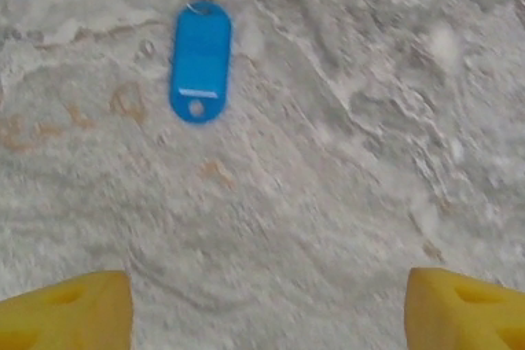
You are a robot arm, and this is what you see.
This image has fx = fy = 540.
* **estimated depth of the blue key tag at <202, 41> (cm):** 21.2
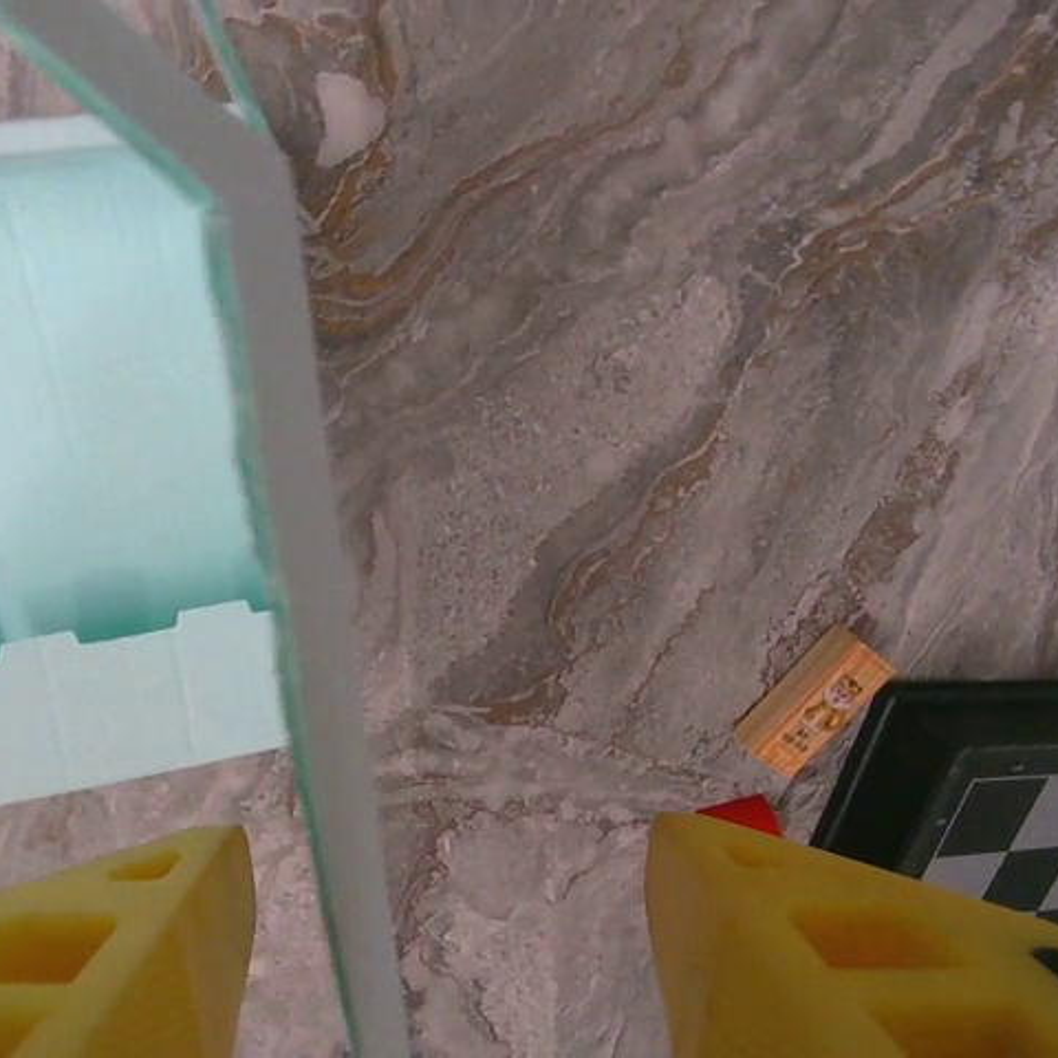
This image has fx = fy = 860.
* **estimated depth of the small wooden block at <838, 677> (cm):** 32.6
